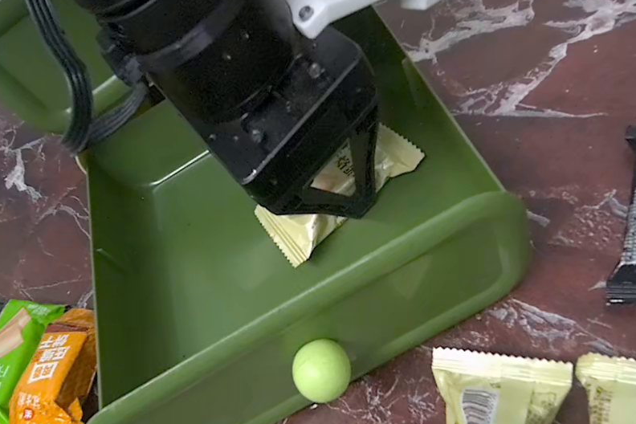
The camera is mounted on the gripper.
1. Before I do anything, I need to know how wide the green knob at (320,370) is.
0.024m
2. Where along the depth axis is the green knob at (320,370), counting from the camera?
0.216m
